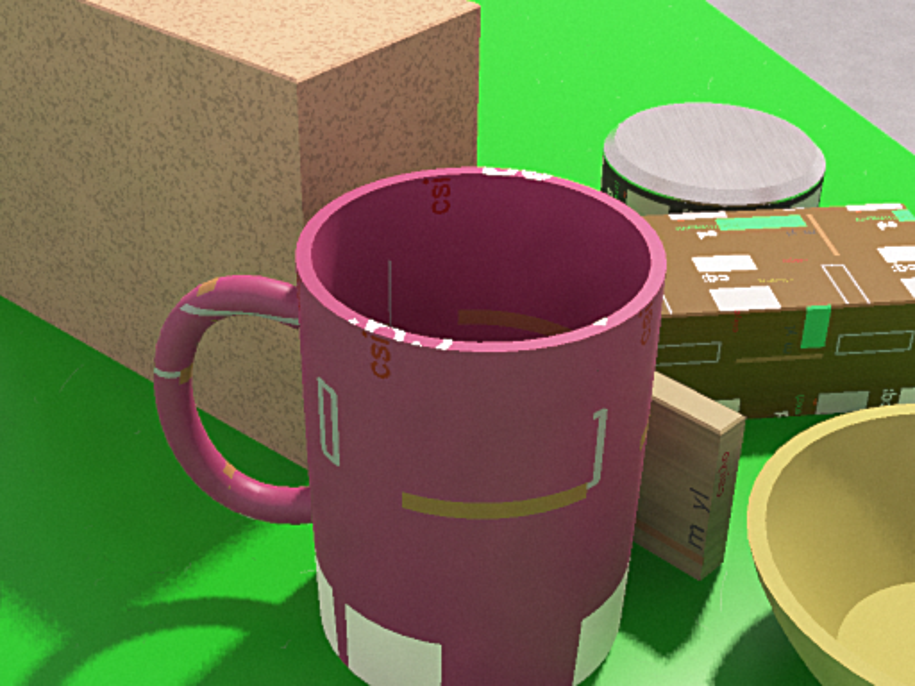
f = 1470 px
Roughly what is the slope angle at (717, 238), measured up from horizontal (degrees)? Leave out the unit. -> 0
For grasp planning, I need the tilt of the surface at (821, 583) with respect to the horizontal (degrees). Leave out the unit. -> 55
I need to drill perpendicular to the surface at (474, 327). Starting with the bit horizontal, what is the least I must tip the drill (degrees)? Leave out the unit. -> 1
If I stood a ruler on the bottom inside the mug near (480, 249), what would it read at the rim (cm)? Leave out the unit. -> 10.3
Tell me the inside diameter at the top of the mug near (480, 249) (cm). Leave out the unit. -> 7.9
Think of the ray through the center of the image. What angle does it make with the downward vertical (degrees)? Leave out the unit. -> 57
